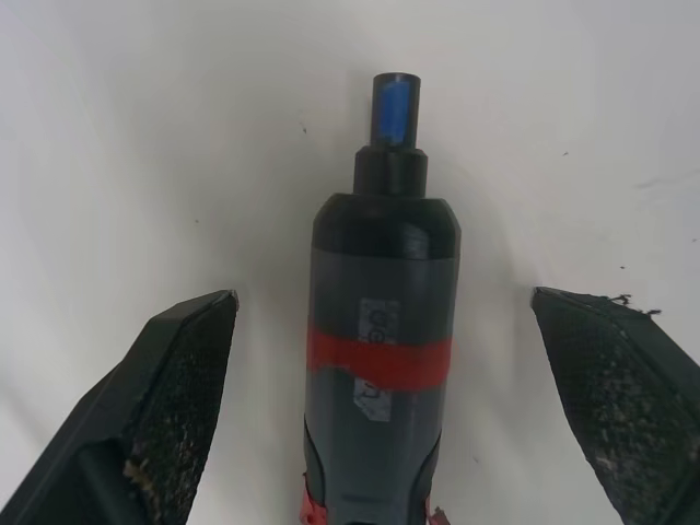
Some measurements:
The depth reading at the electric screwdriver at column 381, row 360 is 8.4 centimetres.
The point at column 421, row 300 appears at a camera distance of 8.4 centimetres.
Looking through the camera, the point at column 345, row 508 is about 9.3 centimetres away.
